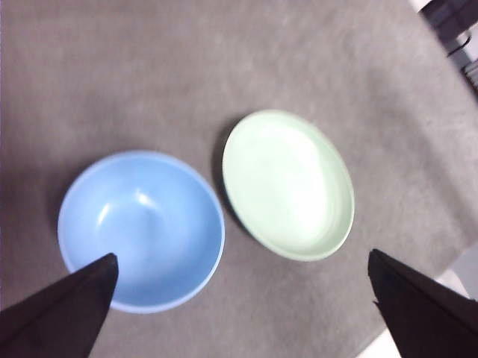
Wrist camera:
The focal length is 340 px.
Prompt: What's the horizontal offset of the blue bowl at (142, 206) from the tool tip in this view?
Response: 4.0 in to the left

Prompt: In the approach direction, what's the distance between the fingertips and the blue bowl?
Response: approx. 7.9 in

Prompt: How far apart are the fingertips and the green plate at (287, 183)?
Response: approx. 12.8 in

